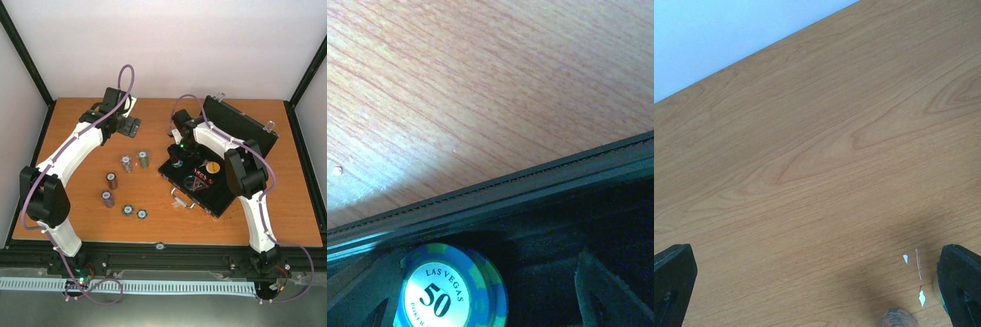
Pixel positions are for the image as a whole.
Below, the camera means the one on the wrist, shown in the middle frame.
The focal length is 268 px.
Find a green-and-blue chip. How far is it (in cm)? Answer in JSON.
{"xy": [449, 292], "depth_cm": 8.9}
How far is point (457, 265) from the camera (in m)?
0.090
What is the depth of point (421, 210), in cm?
10.3
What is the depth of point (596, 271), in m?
0.076
